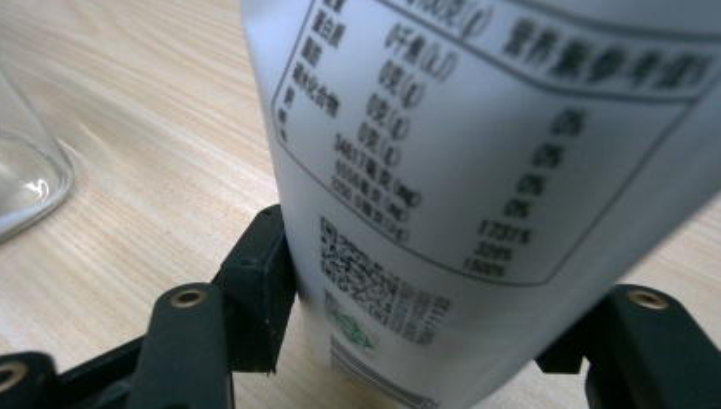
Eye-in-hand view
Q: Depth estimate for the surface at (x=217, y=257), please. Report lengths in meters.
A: 0.142 m.
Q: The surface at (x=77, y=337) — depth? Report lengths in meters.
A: 0.119 m.
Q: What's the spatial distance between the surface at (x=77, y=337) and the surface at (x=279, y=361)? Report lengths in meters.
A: 0.066 m.
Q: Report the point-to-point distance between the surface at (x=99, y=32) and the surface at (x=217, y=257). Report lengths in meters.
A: 0.200 m.
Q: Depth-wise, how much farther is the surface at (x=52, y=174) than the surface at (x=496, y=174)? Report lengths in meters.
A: 0.119 m.
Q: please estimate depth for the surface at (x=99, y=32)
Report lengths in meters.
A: 0.241 m.
